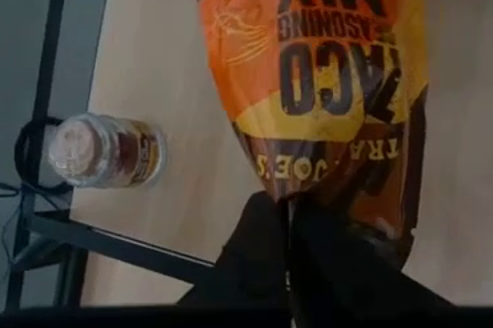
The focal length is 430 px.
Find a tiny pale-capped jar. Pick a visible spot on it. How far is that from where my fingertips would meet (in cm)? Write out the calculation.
Where the fingertips would meet: at (290, 217), depth ≈ 11.0 cm
Tiny pale-capped jar: at (105, 151), depth ≈ 21.8 cm
Forward = object depth - fingertip depth = 21.8 - 11.0 = 10.8 cm
Right of the fingertips ≈ -8.3 cm
Down from the fingertips ≈ -1.4 cm
Straight-line distance = sqrt(forward^2 + right^2 + down^2) = sqrt(10.8^2 + (-8.3)^2 + (-1.4)^2) = 13.7 cm
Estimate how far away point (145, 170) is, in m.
0.254
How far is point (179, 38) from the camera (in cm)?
26.9
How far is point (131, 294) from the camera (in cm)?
44.2
